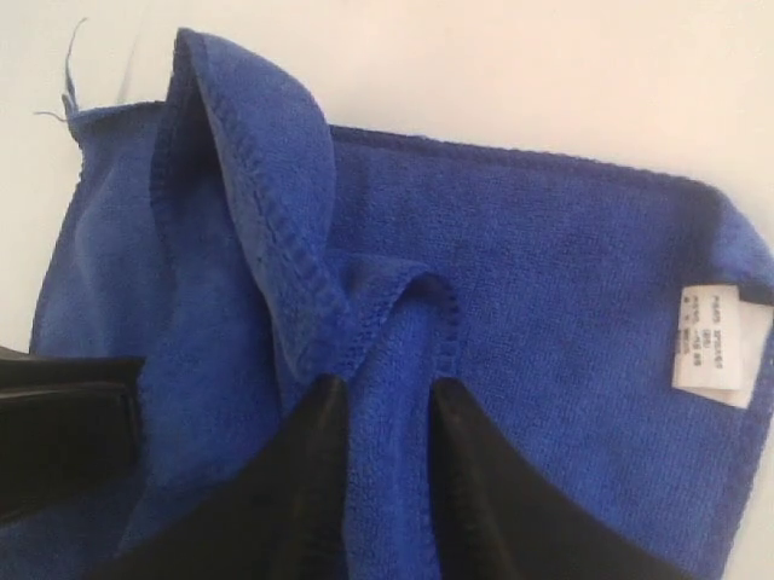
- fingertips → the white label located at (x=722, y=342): 8.9 cm
